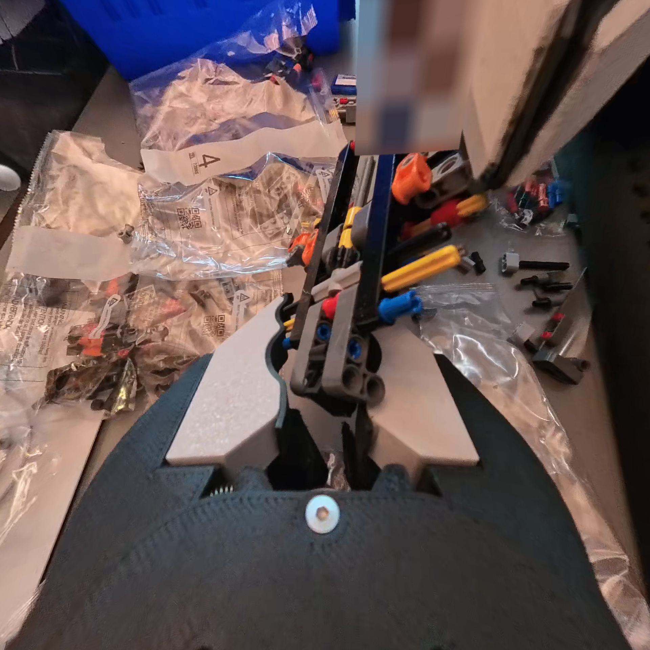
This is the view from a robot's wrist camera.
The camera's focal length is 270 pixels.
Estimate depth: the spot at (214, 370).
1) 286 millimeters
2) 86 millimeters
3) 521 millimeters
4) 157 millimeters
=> 2)
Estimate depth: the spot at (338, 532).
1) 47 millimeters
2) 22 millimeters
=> 1)
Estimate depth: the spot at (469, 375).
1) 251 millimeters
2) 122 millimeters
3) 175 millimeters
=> 3)
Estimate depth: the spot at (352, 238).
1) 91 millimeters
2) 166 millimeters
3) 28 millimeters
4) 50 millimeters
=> 1)
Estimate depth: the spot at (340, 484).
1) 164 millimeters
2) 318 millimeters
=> 1)
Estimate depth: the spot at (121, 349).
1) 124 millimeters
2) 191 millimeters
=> 2)
